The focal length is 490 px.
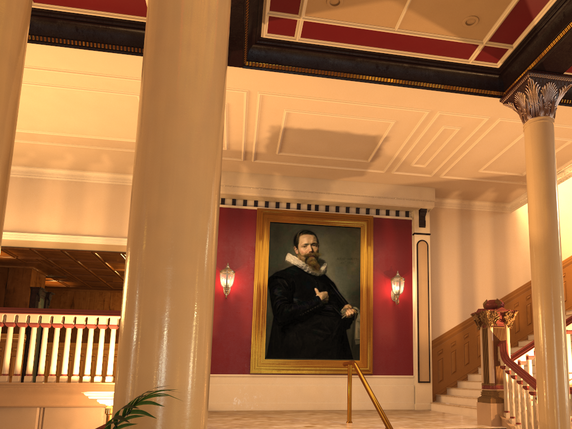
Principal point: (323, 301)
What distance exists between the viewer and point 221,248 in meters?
10.0

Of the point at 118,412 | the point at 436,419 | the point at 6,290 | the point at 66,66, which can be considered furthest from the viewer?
the point at 6,290

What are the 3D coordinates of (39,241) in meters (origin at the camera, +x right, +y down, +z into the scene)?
(-5.68, -1.18, 9.66)

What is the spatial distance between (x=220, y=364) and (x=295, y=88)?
531 cm

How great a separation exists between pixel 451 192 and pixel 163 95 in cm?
984

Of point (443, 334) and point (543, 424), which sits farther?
point (443, 334)

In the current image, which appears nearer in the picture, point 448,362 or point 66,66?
point 66,66

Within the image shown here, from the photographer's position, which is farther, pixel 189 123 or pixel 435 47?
pixel 435 47

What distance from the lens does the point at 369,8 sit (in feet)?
17.6

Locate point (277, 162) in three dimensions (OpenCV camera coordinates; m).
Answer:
(-0.95, -2.69, 9.45)

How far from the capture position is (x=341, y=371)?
10.0 meters

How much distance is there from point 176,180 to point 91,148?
8.25 metres

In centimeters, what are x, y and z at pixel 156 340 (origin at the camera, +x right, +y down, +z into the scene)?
(-60, 14, 175)

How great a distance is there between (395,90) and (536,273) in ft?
11.1

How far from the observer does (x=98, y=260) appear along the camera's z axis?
11046mm

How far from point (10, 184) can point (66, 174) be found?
105cm

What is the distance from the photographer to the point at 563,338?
18.5ft

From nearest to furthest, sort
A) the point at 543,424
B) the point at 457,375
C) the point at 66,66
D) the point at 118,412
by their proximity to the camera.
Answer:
the point at 118,412 → the point at 543,424 → the point at 66,66 → the point at 457,375

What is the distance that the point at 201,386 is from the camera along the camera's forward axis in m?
1.84

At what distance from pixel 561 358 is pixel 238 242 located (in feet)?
21.9

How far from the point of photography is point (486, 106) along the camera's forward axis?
7479 millimetres

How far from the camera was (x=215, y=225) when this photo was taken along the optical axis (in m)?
1.98

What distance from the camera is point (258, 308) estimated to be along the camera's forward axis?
389 inches
